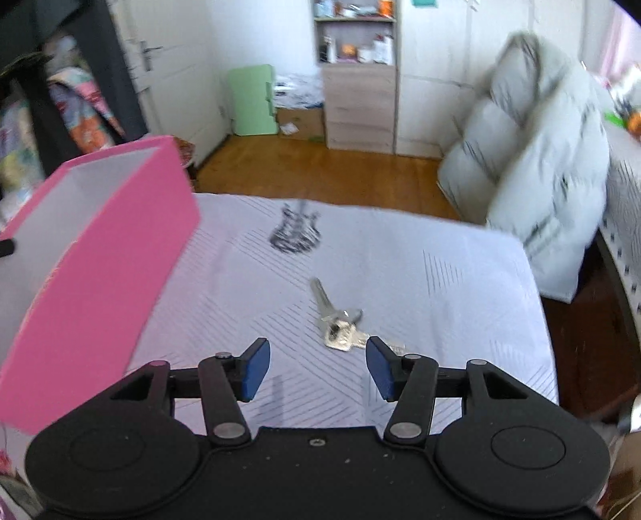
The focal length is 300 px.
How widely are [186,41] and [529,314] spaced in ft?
7.219

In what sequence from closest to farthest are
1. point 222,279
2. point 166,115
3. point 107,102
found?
point 222,279 → point 107,102 → point 166,115

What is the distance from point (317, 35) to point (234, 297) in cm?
182.5

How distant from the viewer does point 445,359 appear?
0.204 metres

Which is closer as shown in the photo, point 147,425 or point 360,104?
point 147,425

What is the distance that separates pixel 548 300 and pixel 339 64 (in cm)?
160.0

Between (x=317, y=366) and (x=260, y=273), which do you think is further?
(x=260, y=273)

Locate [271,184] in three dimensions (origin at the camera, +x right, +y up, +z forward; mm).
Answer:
(-278, 540, 1652)

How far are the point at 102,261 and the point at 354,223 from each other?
0.775ft

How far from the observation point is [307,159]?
71.34 inches

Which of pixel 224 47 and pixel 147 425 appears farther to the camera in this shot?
pixel 224 47

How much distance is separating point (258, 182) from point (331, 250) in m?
1.541

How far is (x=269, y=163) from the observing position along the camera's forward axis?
1.827 metres

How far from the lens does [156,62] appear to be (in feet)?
3.853

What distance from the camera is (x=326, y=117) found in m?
1.714

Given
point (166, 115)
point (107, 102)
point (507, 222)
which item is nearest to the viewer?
point (507, 222)

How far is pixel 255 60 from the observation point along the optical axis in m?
1.699

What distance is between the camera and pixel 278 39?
154.9 centimetres

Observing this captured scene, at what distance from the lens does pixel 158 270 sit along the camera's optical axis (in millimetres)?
245

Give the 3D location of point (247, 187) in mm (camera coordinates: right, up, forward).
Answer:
(-420, 532, 1660)

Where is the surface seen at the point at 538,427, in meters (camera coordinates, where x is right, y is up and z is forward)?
(0.050, -0.034, 0.048)

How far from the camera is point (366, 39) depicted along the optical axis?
1.392 metres

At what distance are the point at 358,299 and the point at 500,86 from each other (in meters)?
0.743
